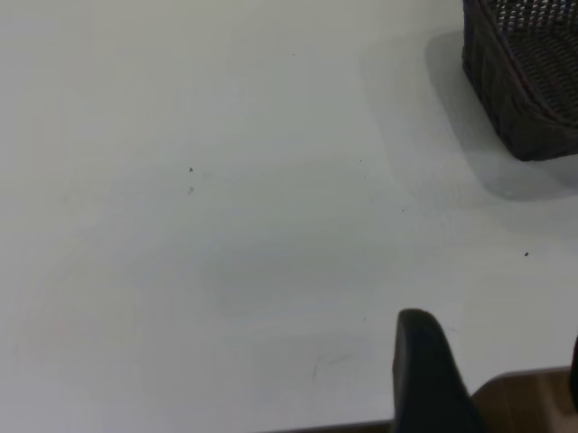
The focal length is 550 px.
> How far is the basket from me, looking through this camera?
408 millimetres
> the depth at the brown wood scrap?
Brown wood scrap not visible
